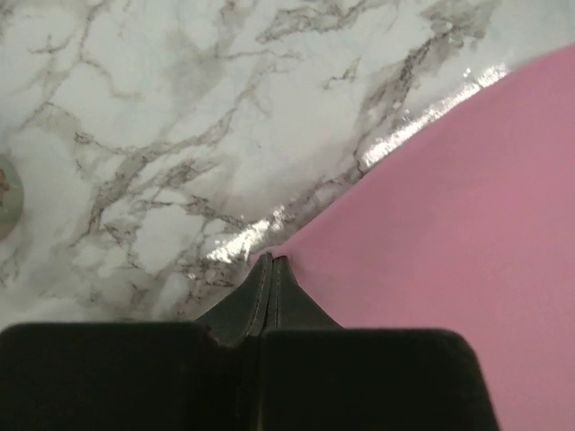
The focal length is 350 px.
[INFO] the spot at pixel [68, 14] depth from viewpoint: 25.8 cm
[INFO] range the spot at pixel [420, 300] to the spot at pixel [386, 306]: 2.4 cm
[INFO] the spot at pixel [145, 91] distance from lens: 25.7 cm
